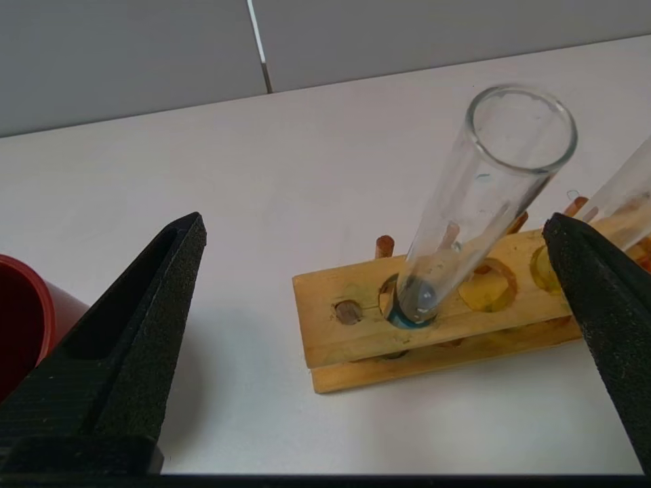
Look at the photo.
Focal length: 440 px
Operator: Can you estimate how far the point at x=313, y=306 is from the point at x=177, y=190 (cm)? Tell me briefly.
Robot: About 17.7 cm.
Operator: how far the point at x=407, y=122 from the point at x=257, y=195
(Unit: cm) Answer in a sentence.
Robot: I get 12.1 cm.
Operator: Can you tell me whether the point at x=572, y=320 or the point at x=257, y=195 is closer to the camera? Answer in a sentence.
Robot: It looks like the point at x=572, y=320 is nearer.
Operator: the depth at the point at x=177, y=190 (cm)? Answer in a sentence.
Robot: It's roughly 30.2 cm from the lens.
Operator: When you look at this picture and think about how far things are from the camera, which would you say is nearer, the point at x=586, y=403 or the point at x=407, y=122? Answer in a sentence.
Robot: It looks like the point at x=586, y=403 is nearer.
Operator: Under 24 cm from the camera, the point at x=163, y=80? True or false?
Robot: false
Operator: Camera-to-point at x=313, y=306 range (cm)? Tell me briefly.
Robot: Somewhere near 16.7 cm.
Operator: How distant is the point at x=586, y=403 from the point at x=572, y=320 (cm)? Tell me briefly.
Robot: Somewhere around 4.4 cm.
